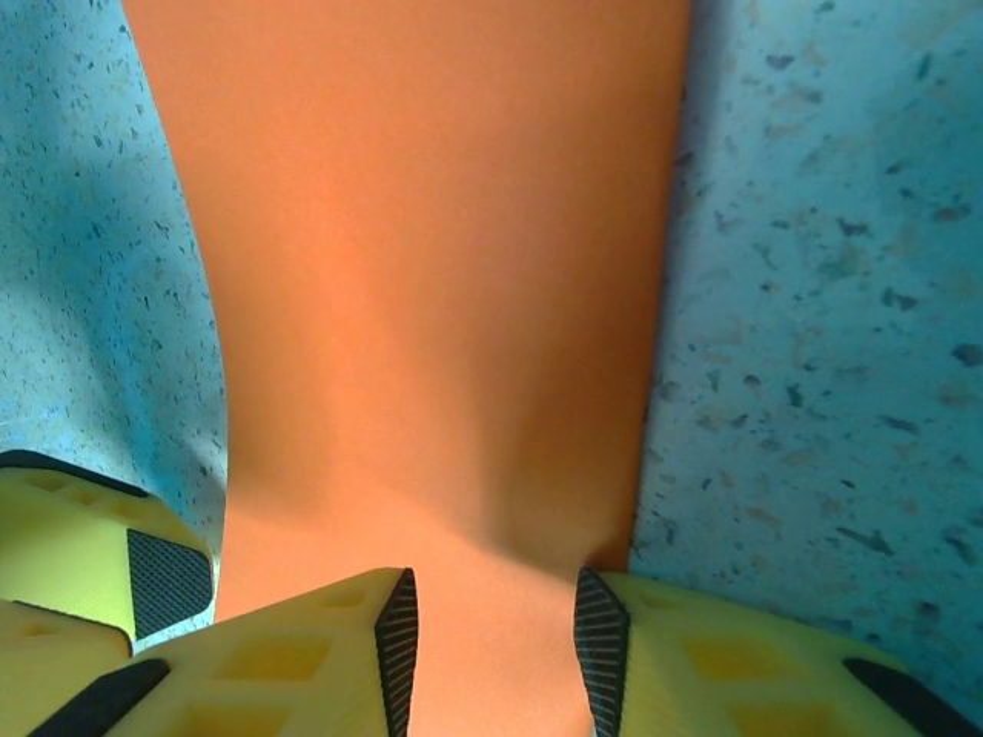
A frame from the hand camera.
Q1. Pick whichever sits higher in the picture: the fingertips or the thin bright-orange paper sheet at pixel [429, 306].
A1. The thin bright-orange paper sheet at pixel [429, 306] is higher in the picture.

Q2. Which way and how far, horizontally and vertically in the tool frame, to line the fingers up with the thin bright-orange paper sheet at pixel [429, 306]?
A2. Go 0.01 m to the left and 0.04 m up.

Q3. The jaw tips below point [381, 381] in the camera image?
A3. Yes.

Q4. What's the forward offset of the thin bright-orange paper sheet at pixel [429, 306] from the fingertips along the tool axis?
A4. Around 0.02 m forward.

